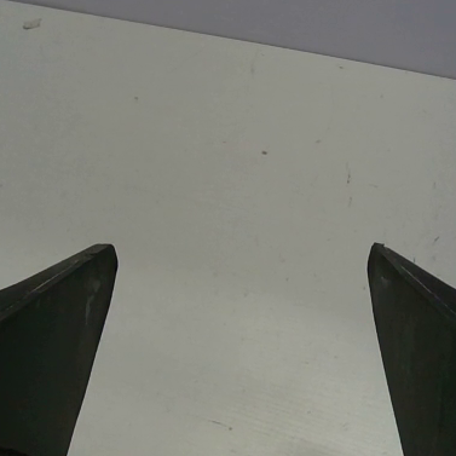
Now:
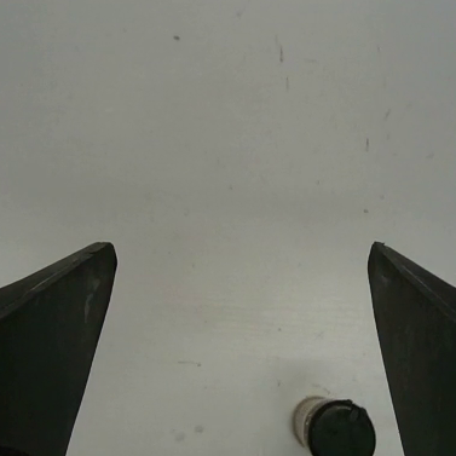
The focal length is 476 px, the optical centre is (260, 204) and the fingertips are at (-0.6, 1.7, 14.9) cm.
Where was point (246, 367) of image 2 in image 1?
[272, 439]
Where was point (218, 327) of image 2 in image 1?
[253, 397]
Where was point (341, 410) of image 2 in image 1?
out of view
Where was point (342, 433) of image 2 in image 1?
out of view
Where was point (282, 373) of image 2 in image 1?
[305, 453]
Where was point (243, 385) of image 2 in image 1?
out of view
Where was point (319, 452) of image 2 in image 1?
out of view
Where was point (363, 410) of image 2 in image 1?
out of view
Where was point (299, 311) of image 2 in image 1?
[330, 399]
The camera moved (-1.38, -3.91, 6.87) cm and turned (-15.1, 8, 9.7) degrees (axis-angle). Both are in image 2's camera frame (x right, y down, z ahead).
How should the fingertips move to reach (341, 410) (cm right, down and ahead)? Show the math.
Same point in image 1: out of view, so can't triangulate
Depth ≈ 28.0 cm
Right of the camera = (x − centre x) × depth ÷ focal length = (341 − 260) × 28.0 ÷ 476 = 4.8 cm
Down from the camera = (y − centre y) × depth ÷ focal length = (410 − 204) × 28.0 ÷ 476 = 12.1 cm
Offset = (right, down, depth) − fingertips = (4.8, 12.1, 28.0) − (-0.6, 1.7, 14.9) = (5.4, 10.4, 13.1) cm
Is that point where the fingertips would close? no
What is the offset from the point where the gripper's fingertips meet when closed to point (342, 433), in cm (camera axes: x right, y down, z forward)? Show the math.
Same point in image 1: out of view, so can't triangulate
Depth ≈ 27.6 cm
Right of the camera = (x − centre x) × depth ÷ focal length = (342 − 260) × 27.6 ÷ 476 = 4.8 cm
Down from the camera = (y − centre y) × depth ÷ focal length = (433 − 204) × 27.6 ÷ 476 = 13.3 cm
Offset = (right, down, depth) − fingertips = (4.8, 13.3, 27.6) − (-0.6, 1.7, 14.9) = (5.4, 11.6, 12.7) cm
Is that point where the fingertips would close? no
